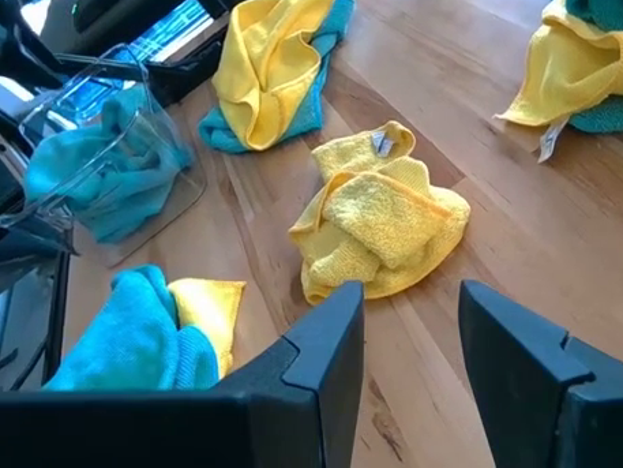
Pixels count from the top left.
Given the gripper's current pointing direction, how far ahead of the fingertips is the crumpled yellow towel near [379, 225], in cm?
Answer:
~17 centimetres
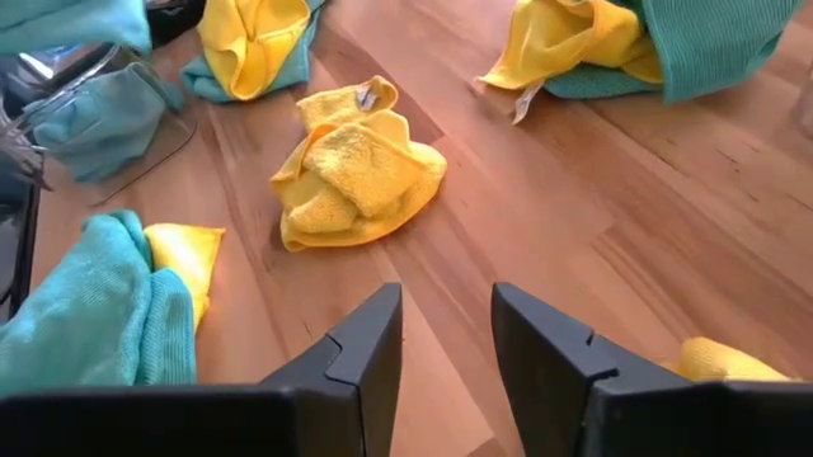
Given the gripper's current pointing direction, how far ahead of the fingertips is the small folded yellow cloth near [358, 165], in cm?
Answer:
~18 centimetres
